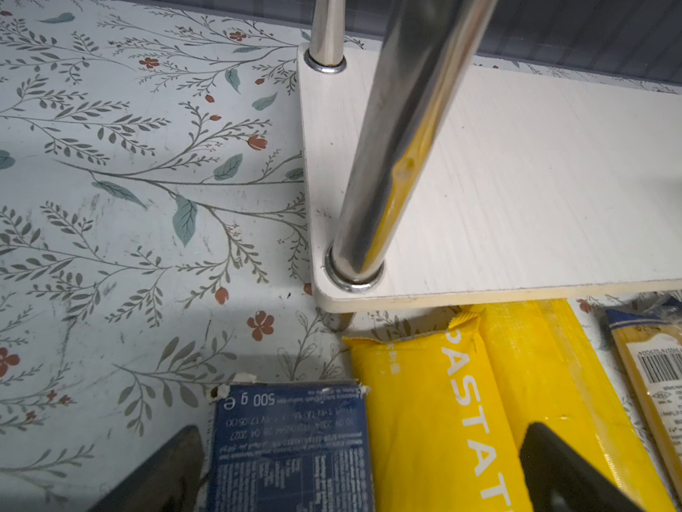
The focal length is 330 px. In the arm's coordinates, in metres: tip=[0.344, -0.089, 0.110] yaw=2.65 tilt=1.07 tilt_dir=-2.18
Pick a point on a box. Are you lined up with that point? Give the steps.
Box: at (289, 468)
Going straight down, the gripper lands at: (334, 455)
Offset right in the picture ≈ -0.020 m
Offset up in the picture ≈ -0.004 m
Picture right, in the arm's axes = (cos(yaw), sin(yaw)) = (cos(2.65), sin(2.65)) = (-0.882, 0.472)
Picture up, in the arm's axes = (-sin(yaw), cos(yaw)) = (-0.472, -0.882)
Move = offset right × picture right + offset up × picture up = -0.020 × (-0.882, 0.472) + (-0.004) × (-0.472, -0.882) = (0.020, -0.006) m
Target = tip + move = (0.344, -0.089) + (0.020, -0.006) = (0.364, -0.095) m
Length of the move = √(0.020² + (-0.006)²) = 0.021 m
Lined up (within 0.02 m)? 0.021 ≥ 0.02, so no
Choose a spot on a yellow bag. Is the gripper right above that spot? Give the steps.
Yellow bag: at (440, 444)
Going straight down, the gripper lands at: (334, 455)
Offset right in the picture ≈ 0.054 m
Offset up in the picture ≈ 0.006 m
Picture right, in the arm's axes = (cos(yaw), sin(yaw)) = (cos(2.65), sin(2.65)) = (-0.882, 0.472)
Picture up, in the arm's axes = (-sin(yaw), cos(yaw)) = (-0.472, -0.882)
Move = offset right × picture right + offset up × picture up = 0.054 × (-0.882, 0.472) + 0.006 × (-0.472, -0.882) = (-0.050, 0.020) m
Target = tip + move = (0.344, -0.089) + (-0.050, 0.020) = (0.294, -0.069) m
Length of the move = √((-0.050)² + 0.020²) = 0.054 m
Lined up (within 0.02 m)? 0.054 ≥ 0.02, so no
